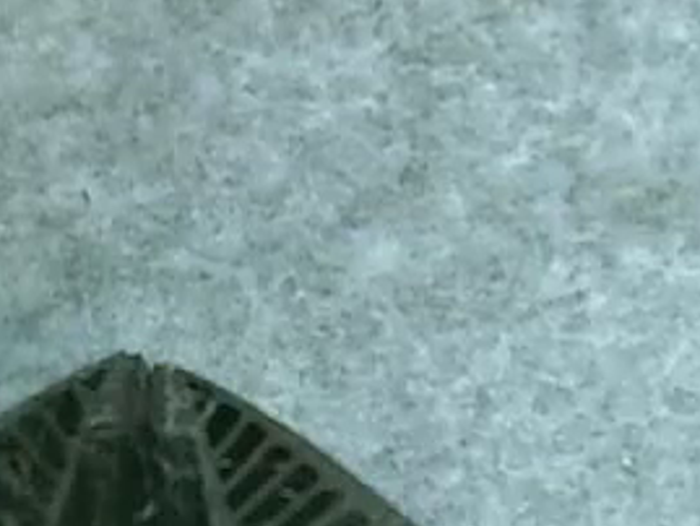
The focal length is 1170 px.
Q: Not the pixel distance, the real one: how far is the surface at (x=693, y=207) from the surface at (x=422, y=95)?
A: Around 3.5 cm.
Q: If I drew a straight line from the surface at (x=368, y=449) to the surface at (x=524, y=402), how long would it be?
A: About 1.9 cm.
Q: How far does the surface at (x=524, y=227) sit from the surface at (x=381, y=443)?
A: Estimated: 3.1 cm.
